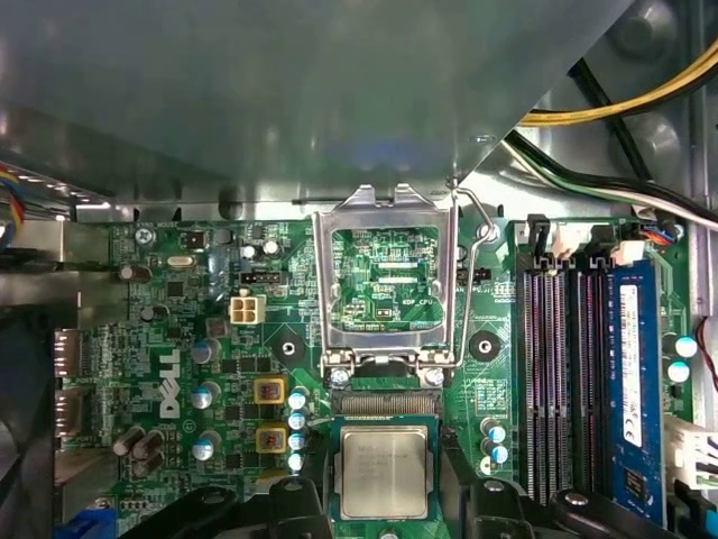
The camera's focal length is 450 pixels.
The spot at pixel (199, 120) sits 9.2 cm from the camera.
The camera is separated from the spot at pixel (526, 37) by 6.2 cm.
Weighing the spot at pixel (84, 345) against the spot at pixel (55, 248) for camera distance, the nearer is the spot at pixel (55, 248).
